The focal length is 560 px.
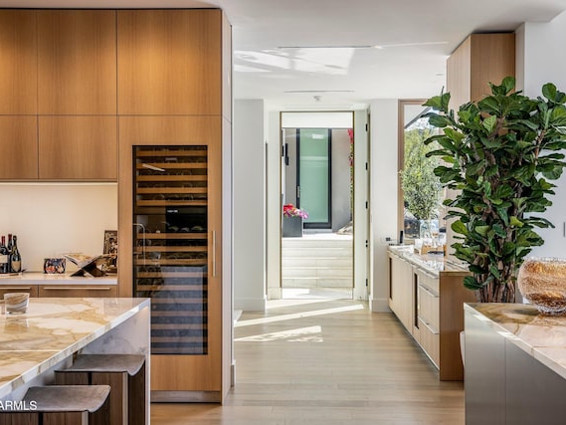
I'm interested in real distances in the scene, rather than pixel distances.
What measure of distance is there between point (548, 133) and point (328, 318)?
12.4 ft

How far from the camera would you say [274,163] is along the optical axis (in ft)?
25.8

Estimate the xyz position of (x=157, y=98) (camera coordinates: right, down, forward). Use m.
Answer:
(-0.85, -0.77, 3.78)

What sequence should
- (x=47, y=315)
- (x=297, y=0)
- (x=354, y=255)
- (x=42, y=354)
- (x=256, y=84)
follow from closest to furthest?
(x=42, y=354)
(x=47, y=315)
(x=297, y=0)
(x=256, y=84)
(x=354, y=255)

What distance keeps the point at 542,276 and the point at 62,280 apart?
2.96 metres

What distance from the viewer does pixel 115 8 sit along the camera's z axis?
377 centimetres

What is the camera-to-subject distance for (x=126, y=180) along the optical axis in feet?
12.4

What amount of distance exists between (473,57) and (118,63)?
8.61 ft

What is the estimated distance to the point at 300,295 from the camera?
27.6 ft

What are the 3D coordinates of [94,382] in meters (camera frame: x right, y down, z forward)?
(-0.78, 0.71, 2.33)

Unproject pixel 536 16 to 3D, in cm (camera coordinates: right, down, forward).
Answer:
(178, -137, 393)

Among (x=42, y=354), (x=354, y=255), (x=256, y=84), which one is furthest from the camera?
(x=354, y=255)

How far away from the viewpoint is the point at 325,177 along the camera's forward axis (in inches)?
419

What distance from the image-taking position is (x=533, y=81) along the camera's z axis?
4037 mm

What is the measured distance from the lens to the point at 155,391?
380 centimetres

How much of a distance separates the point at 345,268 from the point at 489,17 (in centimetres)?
571

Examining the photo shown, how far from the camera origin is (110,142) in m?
3.78

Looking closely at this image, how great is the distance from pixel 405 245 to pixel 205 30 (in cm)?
399

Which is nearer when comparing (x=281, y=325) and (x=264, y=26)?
(x=264, y=26)

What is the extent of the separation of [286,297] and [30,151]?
5.09m

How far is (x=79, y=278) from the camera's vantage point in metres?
3.82

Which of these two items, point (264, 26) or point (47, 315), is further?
point (264, 26)
